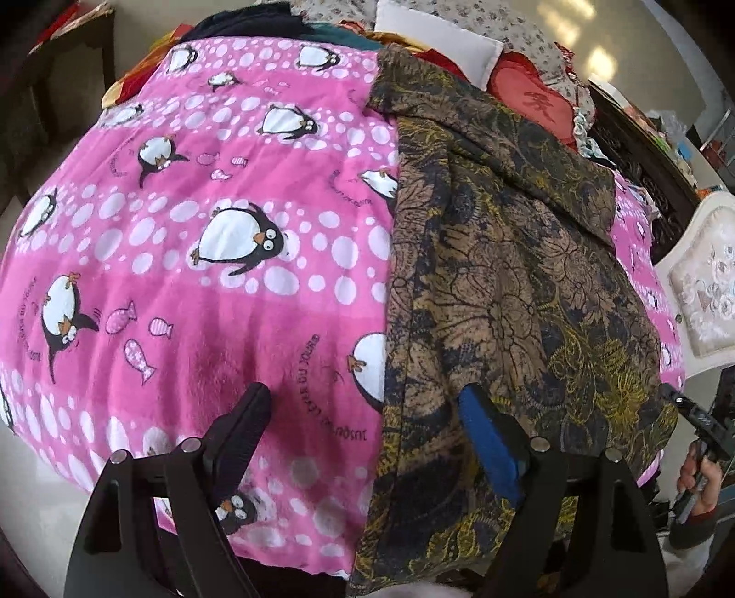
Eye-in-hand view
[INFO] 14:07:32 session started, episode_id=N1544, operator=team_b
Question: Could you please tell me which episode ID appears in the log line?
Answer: N1544

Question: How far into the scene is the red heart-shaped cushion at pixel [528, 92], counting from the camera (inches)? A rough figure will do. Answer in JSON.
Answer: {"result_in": 23}

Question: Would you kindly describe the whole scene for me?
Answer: A pink blanket printed with penguins and white spots is spread out, with a dark brown and yellow floral cloth lying over part of it. Behind them are a white pillow, a red cushion and some other fabrics. A pale, ornate chair back stands on the right, and a hand there is holding a black device.

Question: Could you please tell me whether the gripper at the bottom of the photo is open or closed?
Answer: It is open.

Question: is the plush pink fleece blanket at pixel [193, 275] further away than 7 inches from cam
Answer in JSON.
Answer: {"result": false}

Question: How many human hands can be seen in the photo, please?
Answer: One hand.

